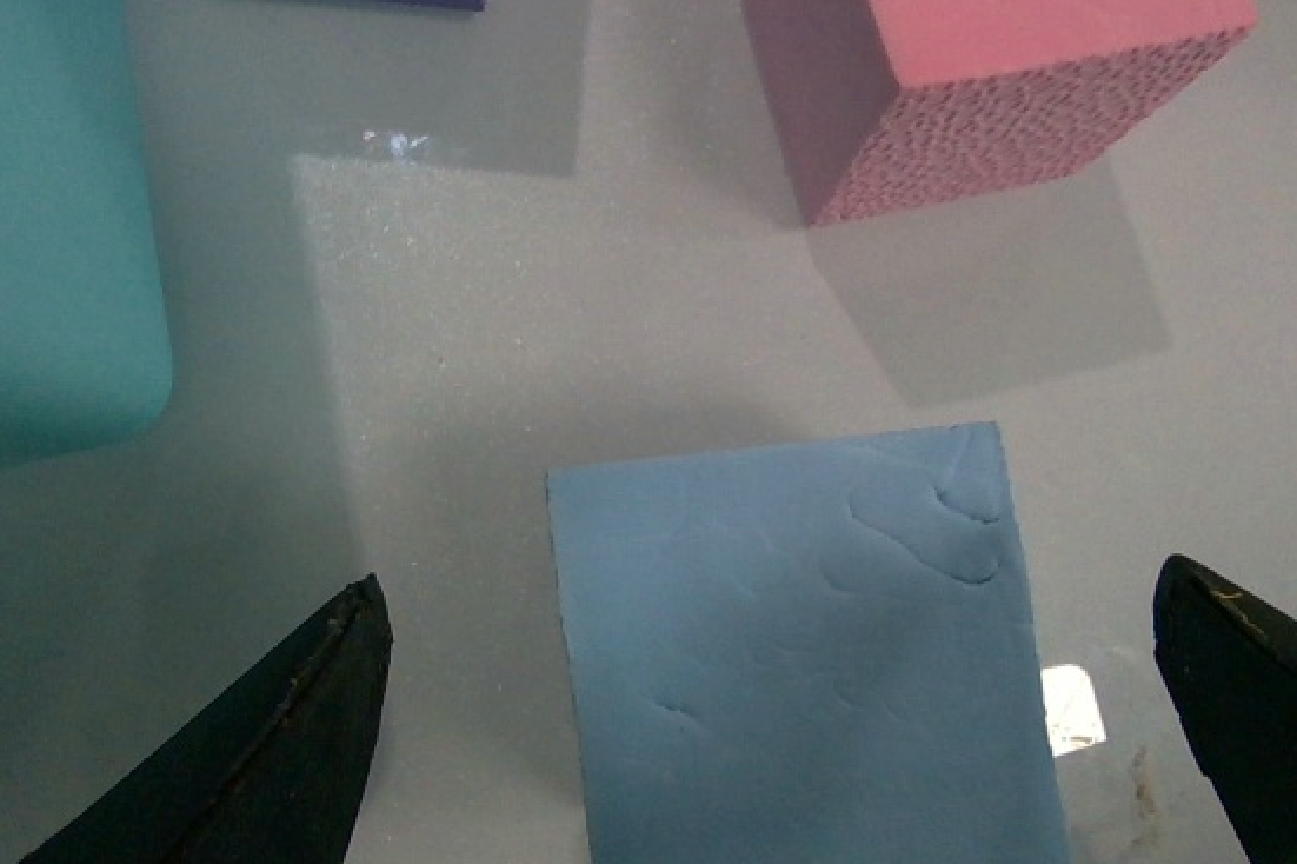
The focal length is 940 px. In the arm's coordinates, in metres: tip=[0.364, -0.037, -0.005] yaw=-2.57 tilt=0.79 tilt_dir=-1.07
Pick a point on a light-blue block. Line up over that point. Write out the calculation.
Light-blue block: at (799, 620)
Going straight down, the gripper lands at: (722, 573)
Error right in the picture: about 0.010 m
Error up in the picture: about -0.005 m
Picture right, in the arm's axes = (cos(yaw), sin(yaw)) = (cos(-2.57), sin(-2.57)) = (-0.841, -0.541)
Picture up, in the arm's axes = (-sin(yaw), cos(yaw)) = (0.541, -0.841)
Move = error right * picture right + error up * picture up = 0.010 * (-0.841, -0.541) + (-0.005) * (0.541, -0.841) = (-0.011, -0.001) m
New position = tip + move = (0.364, -0.037) + (-0.011, -0.001) = (0.353, -0.038) m
Distance to move = sqrt((-0.011)^2 + (-0.001)^2) = 0.011 m
Already lined up (within 0.02 m)? 0.011 < 0.02, so yes
